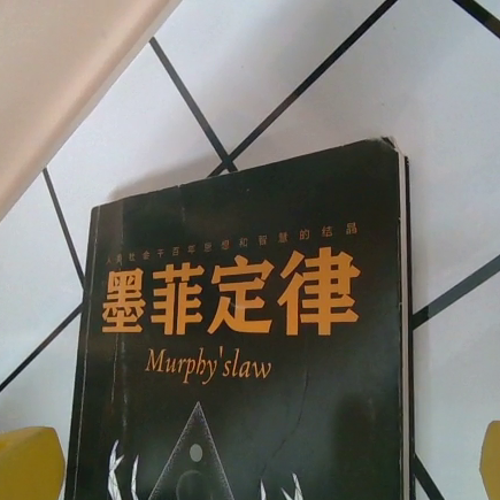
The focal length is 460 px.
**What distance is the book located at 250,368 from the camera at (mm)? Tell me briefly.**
Close to 154 mm.

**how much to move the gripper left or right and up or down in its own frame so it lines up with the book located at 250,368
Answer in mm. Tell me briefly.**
Move 6 mm left and 23 mm down.

